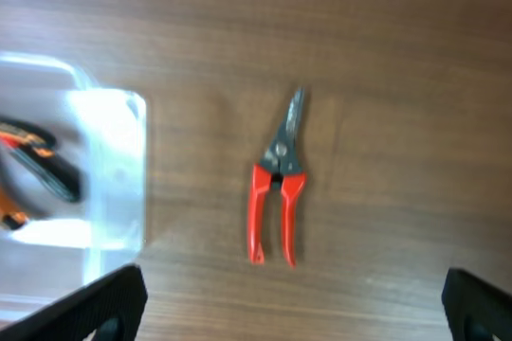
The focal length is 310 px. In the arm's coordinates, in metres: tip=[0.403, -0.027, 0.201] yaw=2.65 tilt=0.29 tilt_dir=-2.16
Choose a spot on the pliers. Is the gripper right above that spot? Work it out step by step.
Pliers: pixel (277, 173)
Where the gripper would land: (289, 178)
Offset right in the picture: about -0.012 m
Offset up in the picture: about 0.003 m
Picture right, in the arm's axes = (cos(yaw), sin(yaw)) = (cos(2.65), sin(2.65)) = (-0.882, 0.472)
Picture up, in the arm's axes = (-sin(yaw), cos(yaw)) = (-0.472, -0.882)
Move = offset right * picture right + offset up * picture up = -0.012 * (-0.882, 0.472) + 0.003 * (-0.472, -0.882) = (0.009, -0.008) m
New position = tip + move = (0.403, -0.027) + (0.009, -0.008) = (0.412, -0.035) m
Length of the move = sqrt(0.009^2 + (-0.008)^2) = 0.012 m
Lined up (within 0.02 m)? 0.012 < 0.02, so yes
